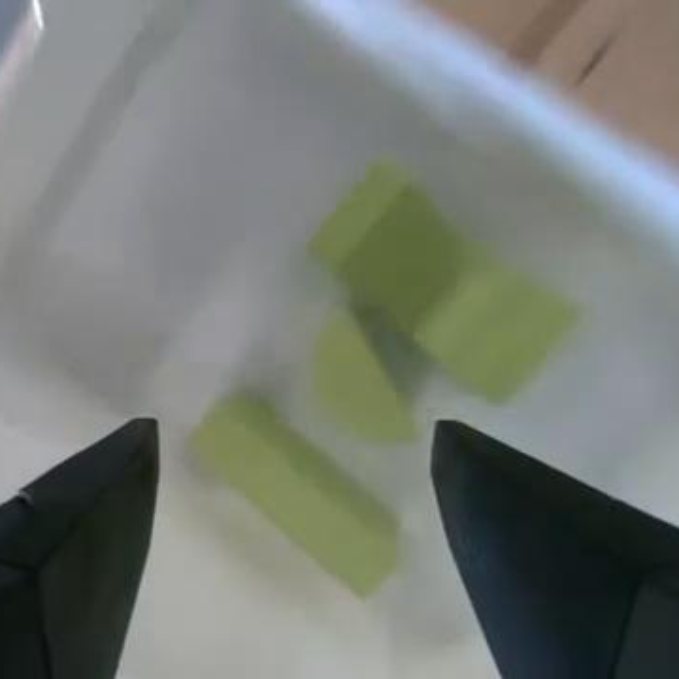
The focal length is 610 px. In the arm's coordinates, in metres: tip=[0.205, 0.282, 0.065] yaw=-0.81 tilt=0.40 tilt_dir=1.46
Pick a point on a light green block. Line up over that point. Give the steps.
Light green block: at (248, 446)
Going straight down, the gripper lands at: (336, 414)
Error right in the image ≈ -0.023 m
Error up in the image ≈ -0.010 m
Image right, in the arm's axes = (cos(yaw), sin(yaw)) = (cos(-0.81), sin(-0.81)) = (0.689, -0.724)
Image up, in the arm's axes = (-sin(yaw), cos(yaw)) = (0.724, 0.689)
Move = error right × image right + error up × image up = -0.023 × (0.689, -0.724) + (-0.010) × (0.724, 0.689) = (-0.023, 0.010) m
Goal = tip + move = (0.205, 0.282) + (-0.023, 0.010) = (0.182, 0.292) m
Distance to move = √((-0.023)² + 0.010²) = 0.025 m
Lined up already (within 0.02 m)? 0.025 ≥ 0.02, so no
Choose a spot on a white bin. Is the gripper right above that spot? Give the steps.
White bin: at (66, 197)
Going straight down, the gripper lands at: (336, 414)
Error right in the image ≈ -0.086 m
Error up in the image ≈ 0.062 m
Image right, in the arm's axes = (cos(yaw), sin(yaw)) = (cos(-0.81), sin(-0.81)) = (0.689, -0.724)
Image up, in the arm's axes = (-sin(yaw), cos(yaw)) = (0.724, 0.689)
Move = error right × image right + error up × image up = -0.086 × (0.689, -0.724) + 0.062 × (0.724, 0.689) = (-0.014, 0.105) m
Goal = tip + move = (0.205, 0.282) + (-0.014, 0.105) = (0.191, 0.387) m
Distance to move = √((-0.014)² + 0.105²) = 0.106 m
Lined up (within 0.02 m)? 0.106 ≥ 0.02, so no
